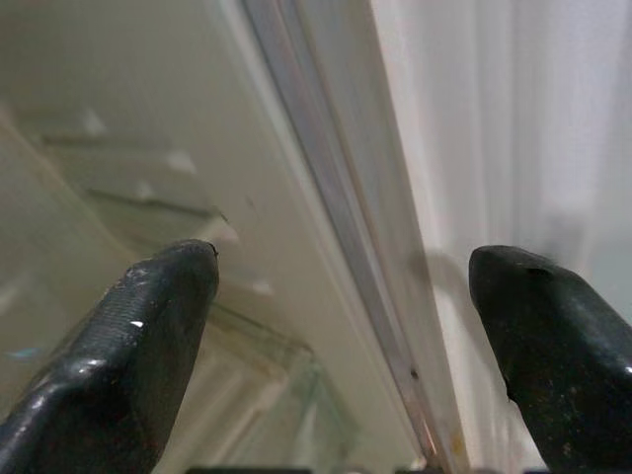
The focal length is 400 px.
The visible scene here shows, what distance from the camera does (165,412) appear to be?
2.75 inches

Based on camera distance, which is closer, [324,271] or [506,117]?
[506,117]

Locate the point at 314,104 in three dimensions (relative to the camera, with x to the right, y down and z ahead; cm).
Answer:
(-0.3, -5.8, 17.7)

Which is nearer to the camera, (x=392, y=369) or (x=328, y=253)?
(x=328, y=253)

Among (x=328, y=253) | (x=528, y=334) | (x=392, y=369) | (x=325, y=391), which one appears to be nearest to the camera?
(x=528, y=334)

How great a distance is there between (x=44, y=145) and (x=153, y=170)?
0.601ft

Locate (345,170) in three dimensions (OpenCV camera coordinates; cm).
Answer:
(1.2, -3.2, 19.8)

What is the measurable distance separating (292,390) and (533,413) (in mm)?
374

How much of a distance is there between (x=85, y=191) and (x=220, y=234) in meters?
0.211

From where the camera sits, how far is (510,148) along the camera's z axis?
168 mm

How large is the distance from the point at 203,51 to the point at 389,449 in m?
0.519

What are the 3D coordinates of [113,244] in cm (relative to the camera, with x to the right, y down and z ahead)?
(-26.1, 1.3, 49.7)

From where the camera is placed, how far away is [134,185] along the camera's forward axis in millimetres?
342

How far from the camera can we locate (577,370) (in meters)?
0.061

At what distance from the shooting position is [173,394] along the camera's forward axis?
0.072 metres

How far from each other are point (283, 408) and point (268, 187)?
27.3 centimetres

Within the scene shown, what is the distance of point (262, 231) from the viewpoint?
0.279 m

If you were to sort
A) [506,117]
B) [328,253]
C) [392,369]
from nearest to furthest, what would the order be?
[506,117] → [328,253] → [392,369]

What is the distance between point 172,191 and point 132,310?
0.867ft

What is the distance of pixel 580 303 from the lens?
0.065 metres

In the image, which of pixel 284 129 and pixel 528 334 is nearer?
pixel 528 334

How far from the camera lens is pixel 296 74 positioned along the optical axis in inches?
6.67

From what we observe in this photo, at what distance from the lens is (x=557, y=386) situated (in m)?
0.066
